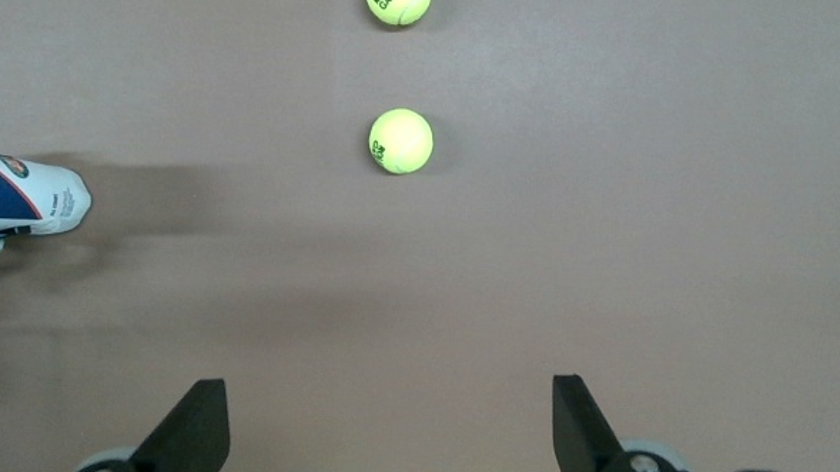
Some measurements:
hand lined up w/ the yellow-green felt tennis ball at (400, 134) to within 3 centimeters?
no

30 centimeters forward along the gripper axis — would that still leave it short of the yellow-green felt tennis ball at (400, 134)?
yes

